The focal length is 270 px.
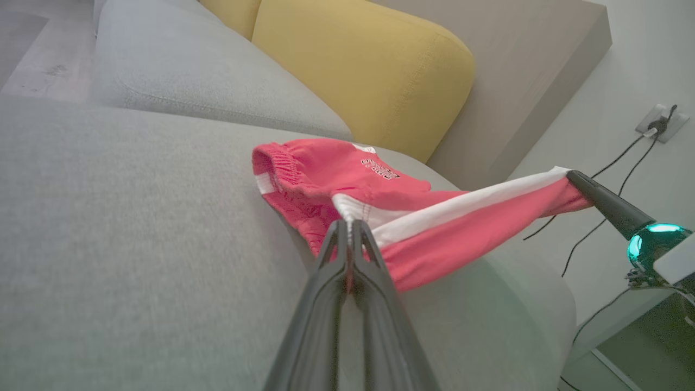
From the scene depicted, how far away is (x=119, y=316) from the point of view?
124mm

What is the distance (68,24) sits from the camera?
55.96 inches

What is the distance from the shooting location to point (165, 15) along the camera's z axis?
80.8 cm

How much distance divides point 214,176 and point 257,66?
0.649 meters

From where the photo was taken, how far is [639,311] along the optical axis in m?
0.617

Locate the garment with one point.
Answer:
[434, 239]

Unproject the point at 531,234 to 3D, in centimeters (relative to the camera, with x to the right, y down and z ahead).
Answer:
(66.7, 9.8, 94.9)

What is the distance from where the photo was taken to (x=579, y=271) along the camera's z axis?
83.5 centimetres

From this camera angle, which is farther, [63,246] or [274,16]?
[274,16]

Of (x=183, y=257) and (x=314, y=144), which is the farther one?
(x=314, y=144)

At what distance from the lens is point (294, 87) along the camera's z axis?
0.775 meters

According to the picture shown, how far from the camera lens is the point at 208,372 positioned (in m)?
0.125

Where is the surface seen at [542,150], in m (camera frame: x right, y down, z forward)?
(0.709, -0.207, 0.949)

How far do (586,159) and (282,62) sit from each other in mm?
1212

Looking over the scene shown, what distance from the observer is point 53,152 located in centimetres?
18.2

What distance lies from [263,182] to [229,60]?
1.989 ft

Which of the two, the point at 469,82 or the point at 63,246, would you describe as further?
the point at 469,82

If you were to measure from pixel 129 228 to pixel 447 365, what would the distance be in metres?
0.240
